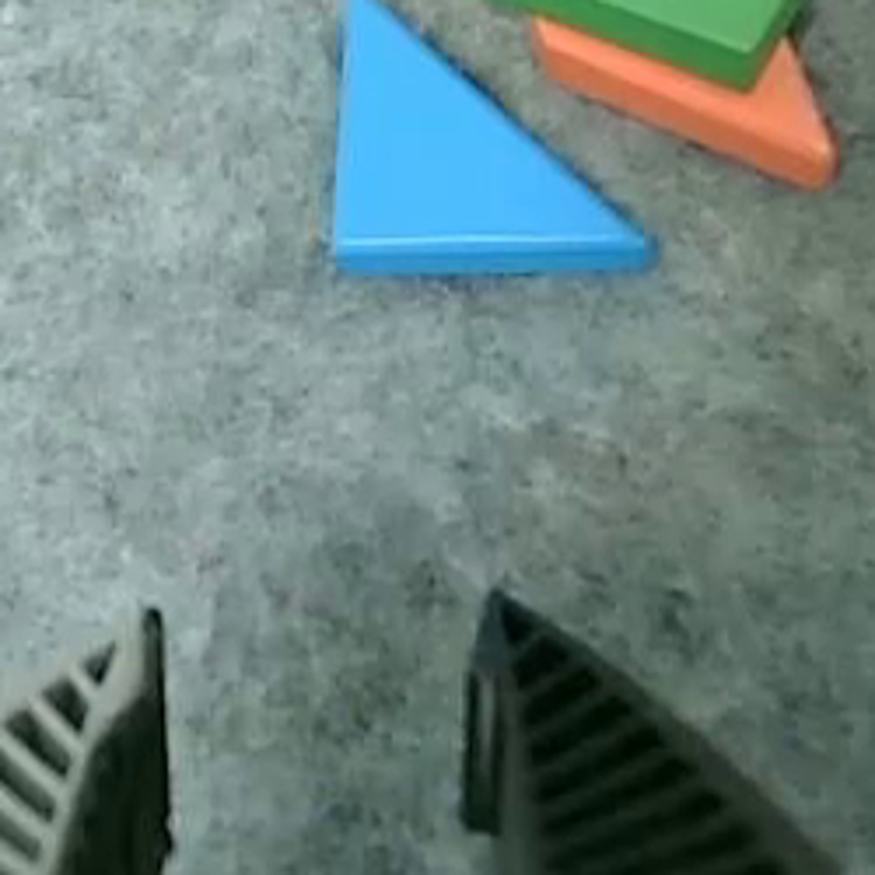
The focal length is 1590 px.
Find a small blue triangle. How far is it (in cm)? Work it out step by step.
Pixel: (449, 187)
Edge pixels: (376, 270), (509, 117)
Apparent span = √((509 - 376)² + (270 - 117)²) = 203 px
True span ≈ 2.1 cm
Depth = focal length · true span / apparent span = 1590 · 2.1 / 203 = 16.4 cm
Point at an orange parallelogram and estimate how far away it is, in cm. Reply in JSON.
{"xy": [768, 124], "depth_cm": 15.8}
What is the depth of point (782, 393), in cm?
15.4
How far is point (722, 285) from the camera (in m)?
0.159
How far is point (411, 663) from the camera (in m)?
0.149
